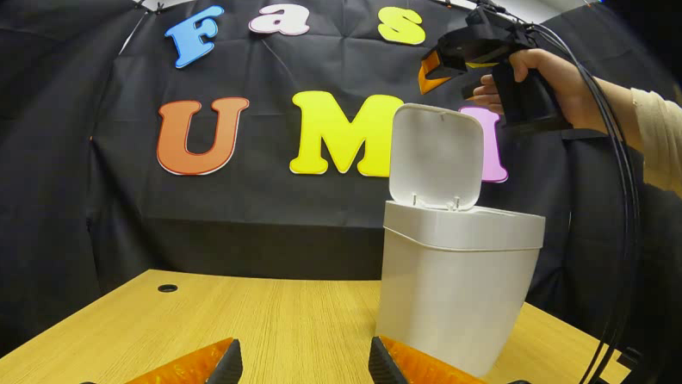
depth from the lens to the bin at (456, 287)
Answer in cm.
Around 25.6 cm
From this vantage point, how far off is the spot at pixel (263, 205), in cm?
Around 74.3 cm
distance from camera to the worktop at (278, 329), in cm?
Around 42.2 cm
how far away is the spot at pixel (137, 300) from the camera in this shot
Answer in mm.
Around 433 mm
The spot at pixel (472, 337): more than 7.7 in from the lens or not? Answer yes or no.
Yes
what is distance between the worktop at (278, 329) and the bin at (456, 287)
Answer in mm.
Around 332 mm
